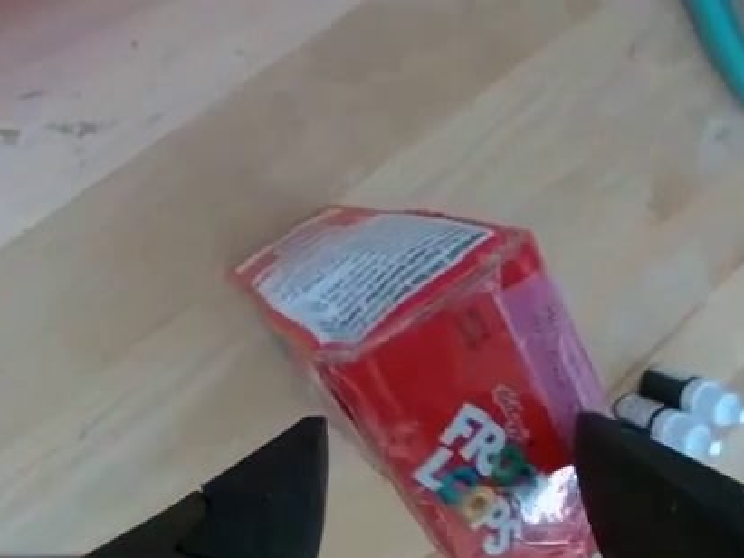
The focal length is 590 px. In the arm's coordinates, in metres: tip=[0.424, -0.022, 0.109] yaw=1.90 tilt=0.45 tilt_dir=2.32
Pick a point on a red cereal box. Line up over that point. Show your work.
Red cereal box: at (437, 392)
Spot straight below the gripper: (448, 433)
Offset right in the picture ≈ -0.010 m
Offset up in the picture ≈ 0.012 m
Picture right, in the arm's axes = (cos(yaw), sin(yaw)) = (cos(1.90), sin(1.90)) = (-0.323, 0.946)
Picture up, in the arm's axes = (-sin(yaw), cos(yaw)) = (-0.946, -0.323)
Move = offset right · picture right + offset up · picture up = -0.010 · (-0.323, 0.946) + 0.012 · (-0.946, -0.323) = (-0.008, -0.013) m
Target = tip + move = (0.424, -0.022) + (-0.008, -0.013) = (0.416, -0.035) m
Distance to move = √((-0.008)² + (-0.013)²) = 0.015 m
Lined up before moving (within 0.02 m)? 0.015 < 0.02, so yes
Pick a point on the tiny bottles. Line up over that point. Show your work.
Tiny bottles: at (681, 401)
Spot straight below the gripper: (448, 433)
Offset right in the picture ≈ 0.155 m
Offset up in the picture ≈ -0.034 m (measured parallel to the ground, though from here the point appears above the landing spot)
Picture right, in the arm's axes = (cos(yaw), sin(yaw)) = (cos(1.90), sin(1.90)) = (-0.323, 0.946)
Picture up, in the arm's axes = (-sin(yaw), cos(yaw)) = (-0.946, -0.323)
Move = offset right · picture right + offset up · picture up = 0.155 · (-0.323, 0.946) + (-0.034) · (-0.946, -0.323) = (-0.018, 0.158) m
Target = tip + move = (0.424, -0.022) + (-0.018, 0.158) = (0.406, 0.136) m
Distance to move = √((-0.018)² + 0.158²) = 0.159 m
Lined up before moving (within 0.02 m)? 0.159 ≥ 0.02, so no
